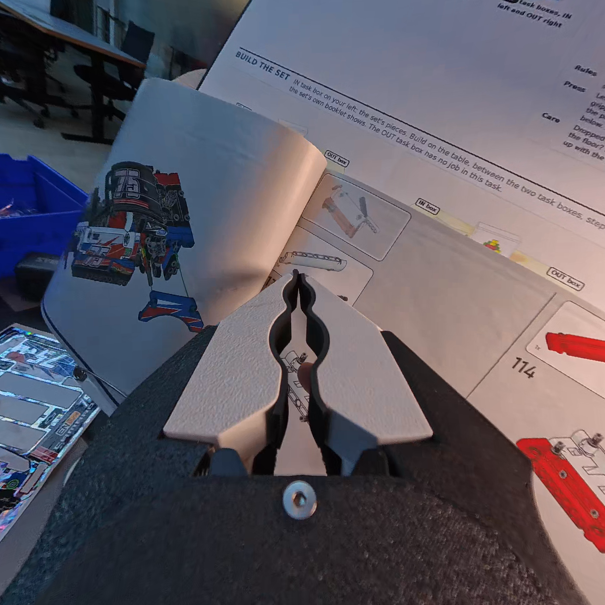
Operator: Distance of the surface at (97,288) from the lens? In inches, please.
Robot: Approx. 7.5 in
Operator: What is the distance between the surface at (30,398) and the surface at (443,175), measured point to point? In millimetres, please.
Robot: Approx. 445 mm
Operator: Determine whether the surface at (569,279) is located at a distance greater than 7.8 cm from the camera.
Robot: Yes
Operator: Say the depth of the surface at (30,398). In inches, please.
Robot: Approx. 12.4 in
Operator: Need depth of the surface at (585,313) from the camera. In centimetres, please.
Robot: Approx. 12.9 cm
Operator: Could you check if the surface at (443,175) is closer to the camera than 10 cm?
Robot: No
